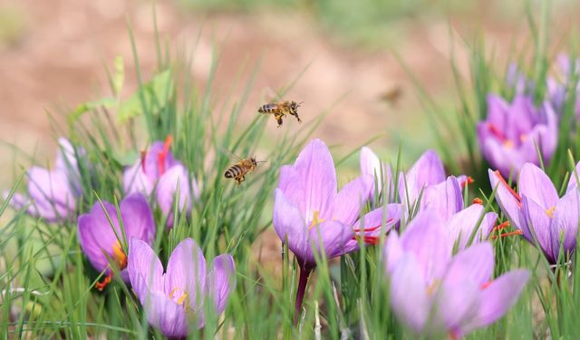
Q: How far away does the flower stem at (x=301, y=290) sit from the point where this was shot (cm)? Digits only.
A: 38.0
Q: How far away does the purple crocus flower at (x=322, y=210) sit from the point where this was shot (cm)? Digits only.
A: 39.5
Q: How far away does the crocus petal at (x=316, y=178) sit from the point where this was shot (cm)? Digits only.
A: 39.3
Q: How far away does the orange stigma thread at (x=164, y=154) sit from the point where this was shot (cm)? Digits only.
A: 48.2
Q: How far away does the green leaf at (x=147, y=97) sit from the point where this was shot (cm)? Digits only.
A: 53.3
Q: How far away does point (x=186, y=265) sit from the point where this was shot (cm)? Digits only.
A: 37.7
